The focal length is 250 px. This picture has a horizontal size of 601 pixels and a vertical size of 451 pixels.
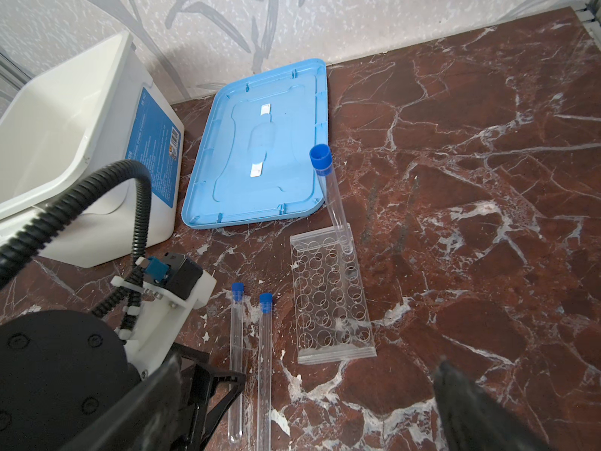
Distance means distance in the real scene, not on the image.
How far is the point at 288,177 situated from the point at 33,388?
338 mm

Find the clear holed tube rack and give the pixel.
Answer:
(328, 297)

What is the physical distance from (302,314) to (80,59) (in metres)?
0.555

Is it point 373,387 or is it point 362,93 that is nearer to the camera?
point 373,387

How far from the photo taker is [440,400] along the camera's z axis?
0.291 ft

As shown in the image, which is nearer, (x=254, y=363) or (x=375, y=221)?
(x=254, y=363)

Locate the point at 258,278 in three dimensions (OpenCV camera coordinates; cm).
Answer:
(-5.6, 6.7, 34.3)

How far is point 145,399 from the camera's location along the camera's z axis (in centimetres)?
7.5

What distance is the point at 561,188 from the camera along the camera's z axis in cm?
27.8

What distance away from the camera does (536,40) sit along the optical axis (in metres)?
0.378

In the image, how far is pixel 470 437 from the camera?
0.245 ft

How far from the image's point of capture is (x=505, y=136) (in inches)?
12.81

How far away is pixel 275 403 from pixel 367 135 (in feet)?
1.179

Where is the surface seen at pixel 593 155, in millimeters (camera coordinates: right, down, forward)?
(332, -74, 283)

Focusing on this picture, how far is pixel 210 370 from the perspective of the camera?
0.215 meters

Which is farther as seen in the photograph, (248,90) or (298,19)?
(248,90)

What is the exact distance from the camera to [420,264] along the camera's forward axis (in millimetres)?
288

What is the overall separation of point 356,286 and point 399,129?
237 mm
